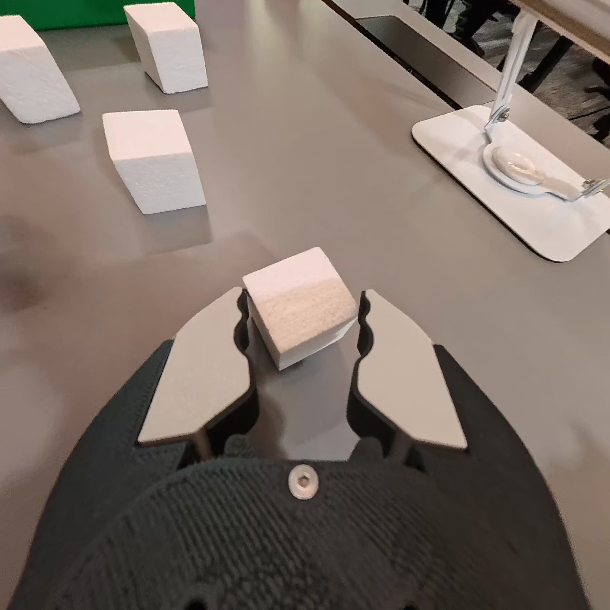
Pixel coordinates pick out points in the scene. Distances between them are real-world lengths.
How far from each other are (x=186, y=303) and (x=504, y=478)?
0.595 feet

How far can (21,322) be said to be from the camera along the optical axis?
0.16 metres

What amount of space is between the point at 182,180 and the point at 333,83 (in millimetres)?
271

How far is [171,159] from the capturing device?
0.17 m

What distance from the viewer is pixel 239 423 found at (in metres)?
0.07

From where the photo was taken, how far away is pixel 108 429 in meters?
0.06

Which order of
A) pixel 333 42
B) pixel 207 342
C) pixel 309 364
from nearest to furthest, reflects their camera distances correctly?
pixel 207 342 < pixel 309 364 < pixel 333 42

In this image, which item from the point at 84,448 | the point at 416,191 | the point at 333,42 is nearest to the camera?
the point at 84,448

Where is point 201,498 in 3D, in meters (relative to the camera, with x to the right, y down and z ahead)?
(-0.019, 0.036, 0.048)

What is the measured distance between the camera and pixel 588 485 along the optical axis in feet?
0.55

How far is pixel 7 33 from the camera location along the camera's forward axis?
0.635 feet

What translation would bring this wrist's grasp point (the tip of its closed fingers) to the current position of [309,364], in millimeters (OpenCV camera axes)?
(3, 48, 30)

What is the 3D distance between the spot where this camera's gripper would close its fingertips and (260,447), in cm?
9.4

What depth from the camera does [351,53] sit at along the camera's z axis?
1.219 ft

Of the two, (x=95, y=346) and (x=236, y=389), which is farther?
(x=95, y=346)

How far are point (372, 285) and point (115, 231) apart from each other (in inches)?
8.04

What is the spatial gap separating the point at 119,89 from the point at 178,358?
0.33 metres

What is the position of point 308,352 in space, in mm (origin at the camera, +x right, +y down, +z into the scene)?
(2, 29, 155)

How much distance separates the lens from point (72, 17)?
283mm

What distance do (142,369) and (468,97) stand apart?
0.52 metres

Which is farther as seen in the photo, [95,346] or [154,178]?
[154,178]

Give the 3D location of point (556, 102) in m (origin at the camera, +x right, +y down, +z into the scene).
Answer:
(2.015, -1.628, 2.054)

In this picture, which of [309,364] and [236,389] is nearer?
[236,389]

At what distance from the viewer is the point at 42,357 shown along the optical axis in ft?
0.50

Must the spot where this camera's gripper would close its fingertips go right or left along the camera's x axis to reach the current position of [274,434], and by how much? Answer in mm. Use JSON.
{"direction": "left", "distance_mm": 18}

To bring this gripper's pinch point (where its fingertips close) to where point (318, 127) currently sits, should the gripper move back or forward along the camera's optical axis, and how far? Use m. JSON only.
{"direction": "forward", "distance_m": 0.142}

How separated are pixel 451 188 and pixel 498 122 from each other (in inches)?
5.69
